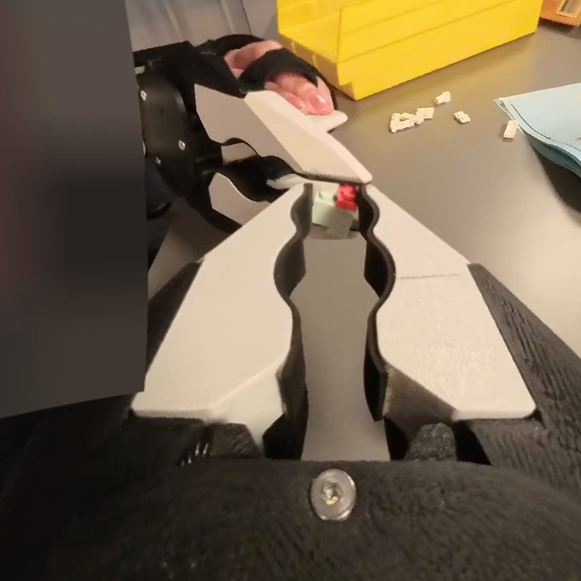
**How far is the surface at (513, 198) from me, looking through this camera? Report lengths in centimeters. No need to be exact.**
25 cm

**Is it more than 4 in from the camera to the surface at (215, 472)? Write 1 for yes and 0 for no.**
0

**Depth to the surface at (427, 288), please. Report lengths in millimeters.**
86 mm

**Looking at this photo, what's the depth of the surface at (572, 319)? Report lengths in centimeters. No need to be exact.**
19 cm

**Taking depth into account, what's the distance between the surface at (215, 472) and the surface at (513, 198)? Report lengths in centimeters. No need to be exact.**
27 cm

